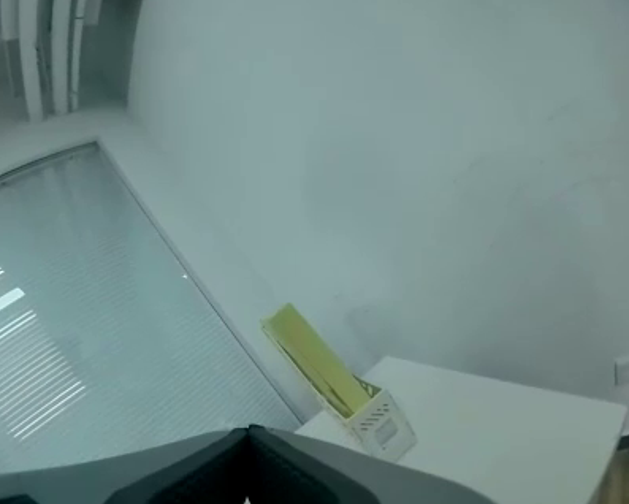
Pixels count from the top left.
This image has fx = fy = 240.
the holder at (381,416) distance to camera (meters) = 0.328
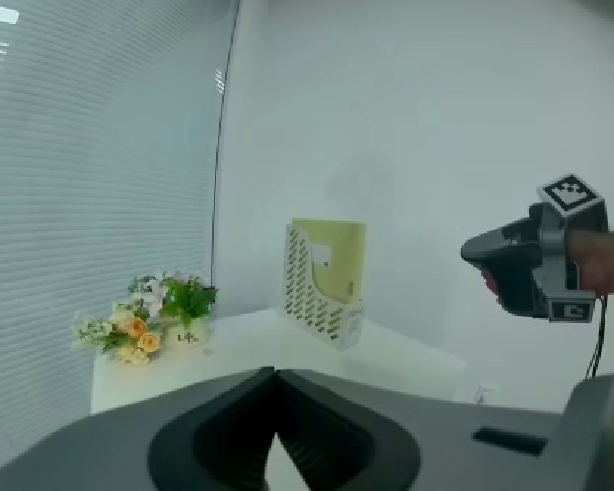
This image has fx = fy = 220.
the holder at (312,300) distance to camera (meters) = 0.623
